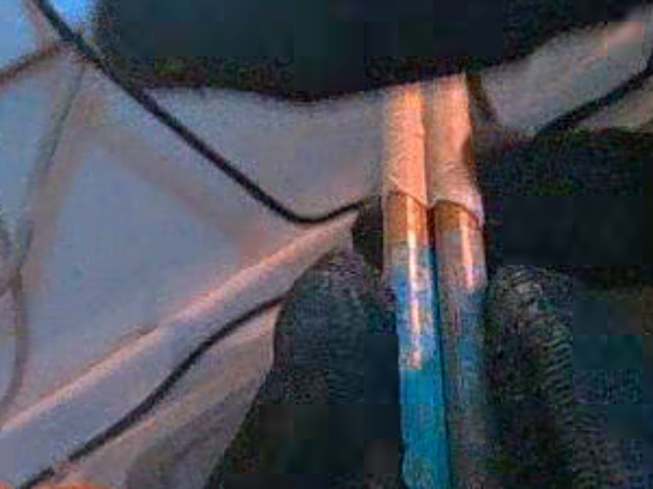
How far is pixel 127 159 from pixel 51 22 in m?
0.085

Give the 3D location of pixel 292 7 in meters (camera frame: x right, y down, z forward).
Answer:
(-0.004, -0.027, 0.100)

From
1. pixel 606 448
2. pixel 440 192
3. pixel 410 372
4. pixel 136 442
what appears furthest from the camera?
pixel 136 442

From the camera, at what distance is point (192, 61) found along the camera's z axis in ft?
0.345

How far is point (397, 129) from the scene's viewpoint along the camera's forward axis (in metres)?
0.128

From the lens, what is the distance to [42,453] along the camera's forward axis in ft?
1.628

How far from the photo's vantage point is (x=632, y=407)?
0.223 ft

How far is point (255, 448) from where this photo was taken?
7.1 centimetres

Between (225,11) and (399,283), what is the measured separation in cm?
3.7

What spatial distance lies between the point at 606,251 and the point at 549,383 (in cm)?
6.5

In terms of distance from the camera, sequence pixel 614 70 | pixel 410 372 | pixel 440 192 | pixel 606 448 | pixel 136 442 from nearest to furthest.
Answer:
1. pixel 606 448
2. pixel 410 372
3. pixel 440 192
4. pixel 136 442
5. pixel 614 70

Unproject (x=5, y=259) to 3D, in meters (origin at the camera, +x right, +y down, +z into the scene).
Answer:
(-0.171, 0.008, 0.478)

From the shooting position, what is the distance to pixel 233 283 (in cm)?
52.8

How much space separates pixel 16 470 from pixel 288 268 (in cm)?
18.7

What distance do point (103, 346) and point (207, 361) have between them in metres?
0.060

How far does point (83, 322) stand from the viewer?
50.6cm

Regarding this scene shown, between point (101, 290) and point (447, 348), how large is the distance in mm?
436

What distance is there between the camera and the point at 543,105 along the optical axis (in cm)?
57.6

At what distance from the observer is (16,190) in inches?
18.56

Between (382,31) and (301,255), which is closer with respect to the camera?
(382,31)

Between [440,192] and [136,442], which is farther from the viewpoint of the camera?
[136,442]

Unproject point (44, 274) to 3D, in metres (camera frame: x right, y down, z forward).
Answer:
(-0.154, 0.017, 0.490)

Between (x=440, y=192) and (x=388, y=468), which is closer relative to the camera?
(x=388, y=468)
